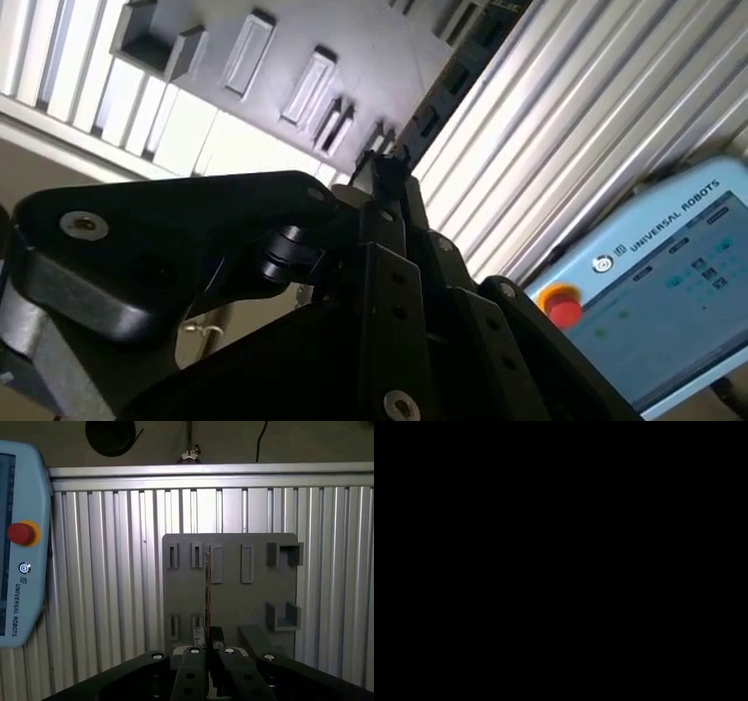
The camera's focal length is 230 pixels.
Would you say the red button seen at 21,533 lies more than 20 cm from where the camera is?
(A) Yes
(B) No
(A)
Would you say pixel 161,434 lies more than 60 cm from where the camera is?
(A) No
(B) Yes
(B)
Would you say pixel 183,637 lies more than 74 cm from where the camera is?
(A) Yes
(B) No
(B)
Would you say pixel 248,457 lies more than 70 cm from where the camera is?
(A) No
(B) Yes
(B)
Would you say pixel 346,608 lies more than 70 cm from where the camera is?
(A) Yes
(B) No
(B)
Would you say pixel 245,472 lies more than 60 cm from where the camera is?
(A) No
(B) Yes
(A)
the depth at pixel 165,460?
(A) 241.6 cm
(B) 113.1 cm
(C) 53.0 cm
(B)
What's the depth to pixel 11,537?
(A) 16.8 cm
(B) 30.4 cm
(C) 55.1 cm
(B)
